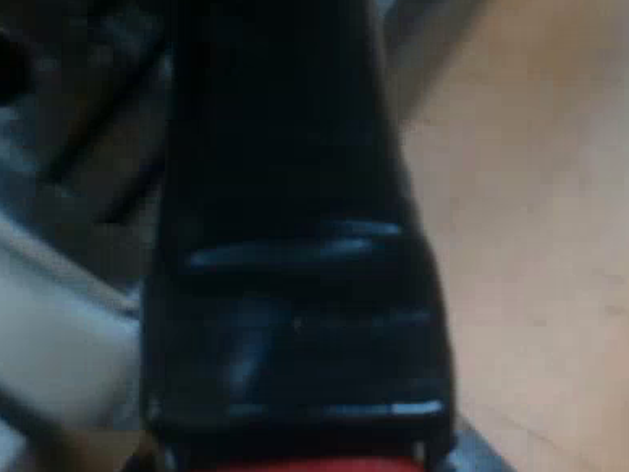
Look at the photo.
How far back from the lens is point (466,288)?
A. 26 cm
B. 38 cm
A. 26 cm
What is the distance between the camera and the wooden table at (599,159)?
A. 45 cm
B. 17 cm
C. 28 cm
D. 72 cm
C. 28 cm
what is distance of point (196,147) to the camera
A. 10 cm
B. 3 cm
C. 18 cm
D. 5 cm
A. 10 cm
how far away is the wooden table at (599,159) from point (343,448)
A. 58 cm
B. 35 cm
C. 21 cm
C. 21 cm
What's the 3D distance point (612,251) to point (466,288)?
A. 4 cm
B. 8 cm
C. 2 cm
A. 4 cm
dist point (80,320) to point (196,147)?
A. 17 cm
B. 5 cm
C. 9 cm
D. 30 cm
C. 9 cm
How far is it from point (498,403) over to point (471,327)?
A. 1 cm
B. 2 cm
B. 2 cm
